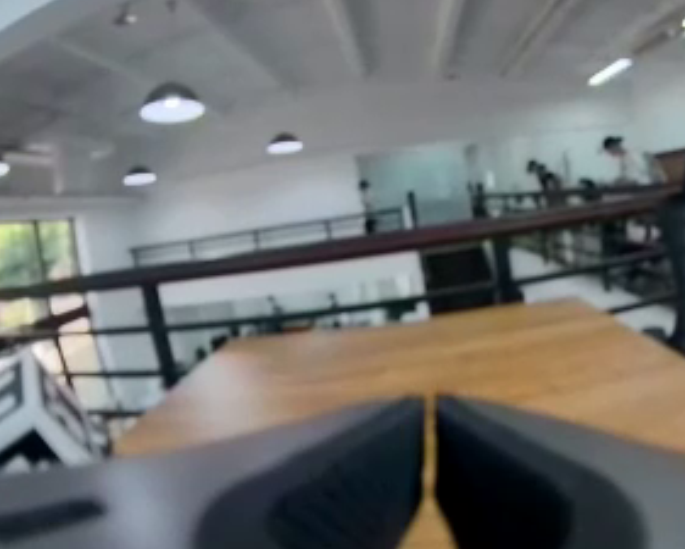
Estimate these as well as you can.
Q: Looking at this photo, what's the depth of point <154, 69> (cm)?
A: 463.8 cm
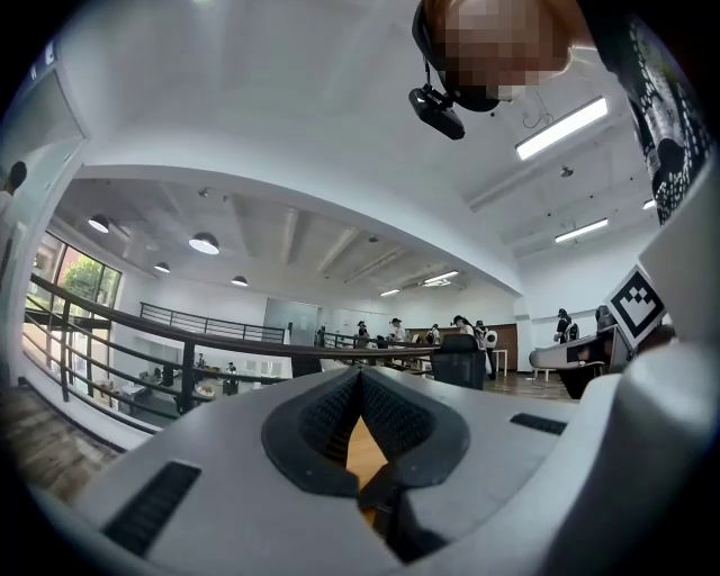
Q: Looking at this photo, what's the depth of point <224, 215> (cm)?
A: 344.1 cm
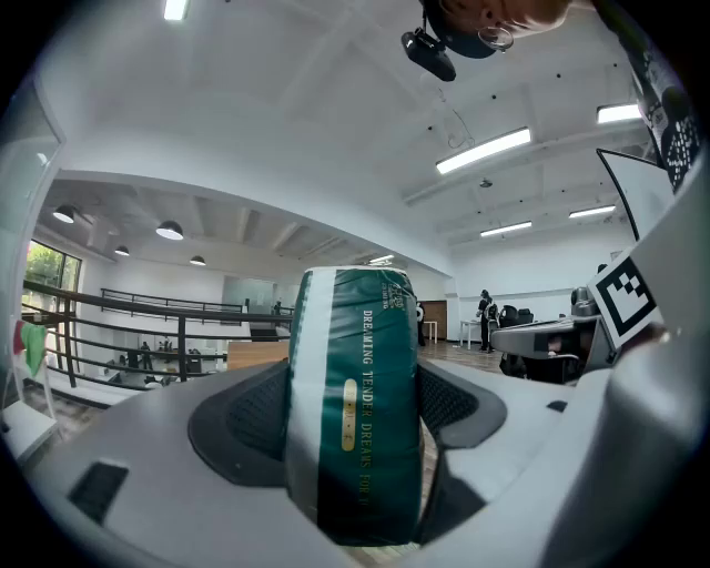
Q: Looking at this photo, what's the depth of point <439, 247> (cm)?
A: 449.5 cm
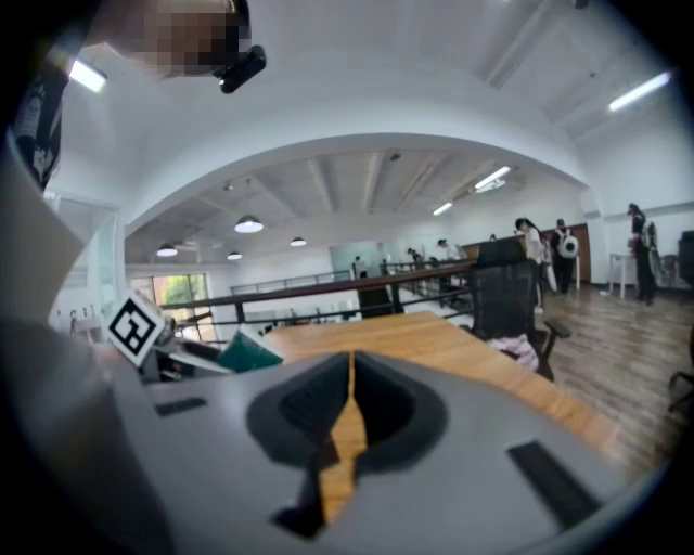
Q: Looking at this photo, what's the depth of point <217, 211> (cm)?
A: 413.0 cm
